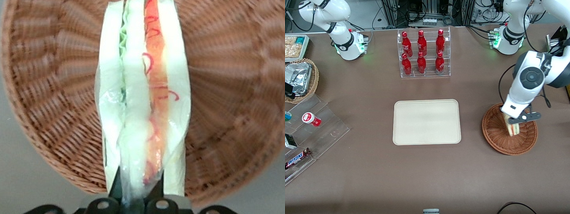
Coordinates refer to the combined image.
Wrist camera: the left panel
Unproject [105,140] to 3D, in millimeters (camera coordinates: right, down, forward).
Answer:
(-18, 16, 156)

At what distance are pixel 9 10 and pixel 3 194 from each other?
9.92 inches

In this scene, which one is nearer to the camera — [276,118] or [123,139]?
[123,139]

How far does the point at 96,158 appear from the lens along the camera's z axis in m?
0.343

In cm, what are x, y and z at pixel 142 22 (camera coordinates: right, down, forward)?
(0.0, -5.4, 19.4)

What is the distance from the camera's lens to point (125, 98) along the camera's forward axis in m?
0.162

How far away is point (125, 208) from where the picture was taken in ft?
0.445

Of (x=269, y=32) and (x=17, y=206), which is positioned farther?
(x=17, y=206)

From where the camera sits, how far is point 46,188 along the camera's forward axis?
0.409 metres

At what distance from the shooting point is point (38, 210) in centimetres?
11.6

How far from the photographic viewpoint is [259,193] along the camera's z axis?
0.338 metres

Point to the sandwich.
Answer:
(143, 97)

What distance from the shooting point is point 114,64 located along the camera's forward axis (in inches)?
6.97

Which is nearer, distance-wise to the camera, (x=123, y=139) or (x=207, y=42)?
(x=123, y=139)

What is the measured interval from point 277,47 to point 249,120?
0.075m

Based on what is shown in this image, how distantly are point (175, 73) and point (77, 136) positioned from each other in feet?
0.691

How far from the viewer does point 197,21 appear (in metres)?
0.292

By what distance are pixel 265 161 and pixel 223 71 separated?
0.093 m
